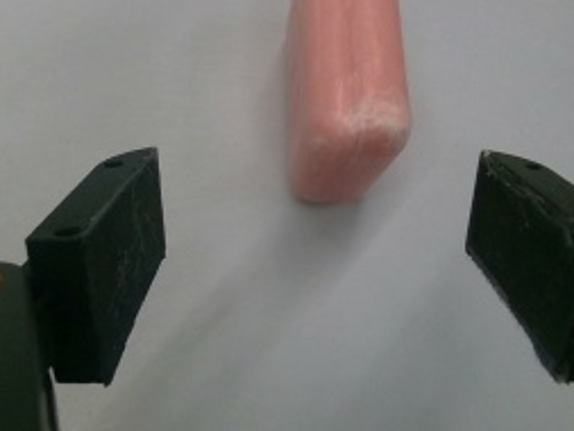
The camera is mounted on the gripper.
The straight-line distance between the surface at (x=568, y=334) and the surface at (x=550, y=336) is 0.005 m.
From the viewpoint of this photo, the surface at (x=568, y=334) is 0.079 m away.
The surface at (x=178, y=69) appears at a camera distance of 0.187 m.
